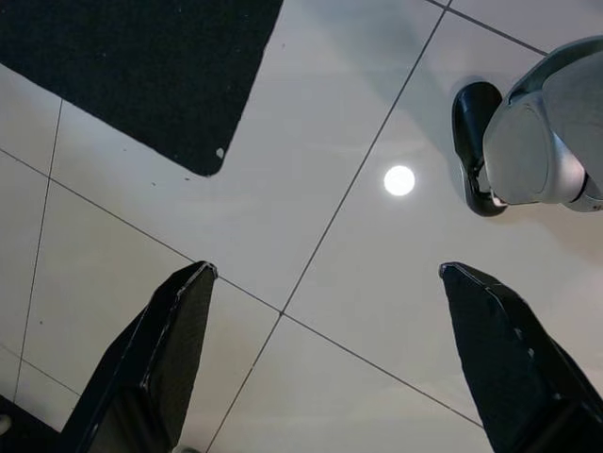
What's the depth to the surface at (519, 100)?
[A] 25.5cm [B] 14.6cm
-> [A]
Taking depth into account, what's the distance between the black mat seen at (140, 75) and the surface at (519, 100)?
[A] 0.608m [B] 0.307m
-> [A]
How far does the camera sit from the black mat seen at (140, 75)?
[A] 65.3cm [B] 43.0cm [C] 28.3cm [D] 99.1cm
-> [A]
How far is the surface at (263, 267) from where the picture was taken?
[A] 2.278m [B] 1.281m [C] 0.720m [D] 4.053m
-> [C]
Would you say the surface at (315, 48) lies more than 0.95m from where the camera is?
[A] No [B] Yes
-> [A]
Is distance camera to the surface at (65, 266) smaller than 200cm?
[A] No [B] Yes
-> [B]
